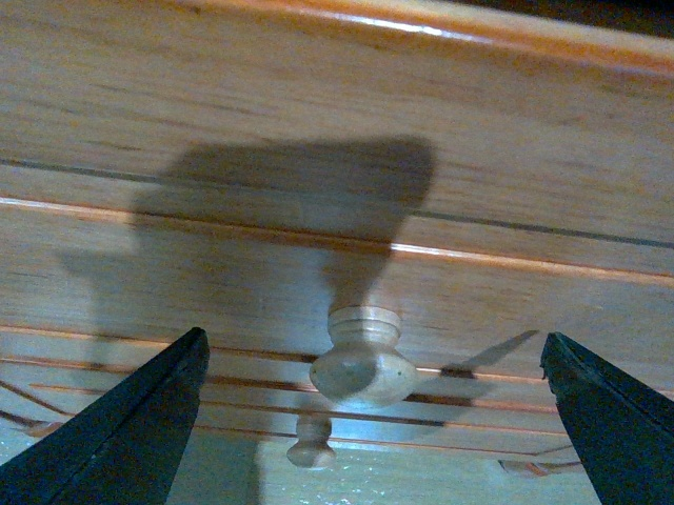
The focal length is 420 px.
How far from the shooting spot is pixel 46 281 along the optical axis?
0.09 m

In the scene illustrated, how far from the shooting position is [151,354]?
0.440 ft

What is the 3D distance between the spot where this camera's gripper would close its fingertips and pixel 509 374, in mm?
58

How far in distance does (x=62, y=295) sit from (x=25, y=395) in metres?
0.12

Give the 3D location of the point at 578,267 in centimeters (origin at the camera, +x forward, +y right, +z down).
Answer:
(8.2, 4.8, 0.2)

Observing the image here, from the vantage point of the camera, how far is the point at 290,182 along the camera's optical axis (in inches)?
2.57

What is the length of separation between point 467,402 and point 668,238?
0.11 m

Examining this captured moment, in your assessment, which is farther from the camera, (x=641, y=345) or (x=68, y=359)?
(x=68, y=359)

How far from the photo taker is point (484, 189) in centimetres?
6.5

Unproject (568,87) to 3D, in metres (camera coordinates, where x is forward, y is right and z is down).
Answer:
(0.052, 0.029, -0.021)

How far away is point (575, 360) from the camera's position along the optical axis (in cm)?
8.9

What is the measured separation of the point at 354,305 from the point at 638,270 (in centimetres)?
5.8

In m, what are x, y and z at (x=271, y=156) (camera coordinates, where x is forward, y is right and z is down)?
(0.061, -0.010, -0.015)

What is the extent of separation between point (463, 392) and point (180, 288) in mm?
109

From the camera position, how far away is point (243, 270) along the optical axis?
8.6cm

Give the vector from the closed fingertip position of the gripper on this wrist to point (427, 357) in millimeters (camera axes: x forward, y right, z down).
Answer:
(22, 18, 8)

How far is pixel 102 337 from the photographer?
0.409 feet

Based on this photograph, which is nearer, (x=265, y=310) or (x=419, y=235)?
(x=419, y=235)

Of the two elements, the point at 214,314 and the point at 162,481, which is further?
the point at 214,314

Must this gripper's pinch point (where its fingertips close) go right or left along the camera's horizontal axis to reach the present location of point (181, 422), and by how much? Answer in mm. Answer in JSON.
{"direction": "left", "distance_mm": 41}

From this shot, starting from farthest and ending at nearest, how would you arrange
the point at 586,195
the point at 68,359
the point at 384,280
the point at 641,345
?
the point at 68,359
the point at 641,345
the point at 384,280
the point at 586,195

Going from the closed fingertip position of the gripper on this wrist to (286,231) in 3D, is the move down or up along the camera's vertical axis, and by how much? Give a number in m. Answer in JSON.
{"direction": "up", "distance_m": 0.026}

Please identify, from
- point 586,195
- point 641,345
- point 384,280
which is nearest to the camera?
point 586,195

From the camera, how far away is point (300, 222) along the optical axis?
7.3cm

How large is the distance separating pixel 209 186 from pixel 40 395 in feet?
0.58

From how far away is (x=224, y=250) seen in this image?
0.262 feet

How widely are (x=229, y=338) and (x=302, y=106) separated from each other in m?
0.08
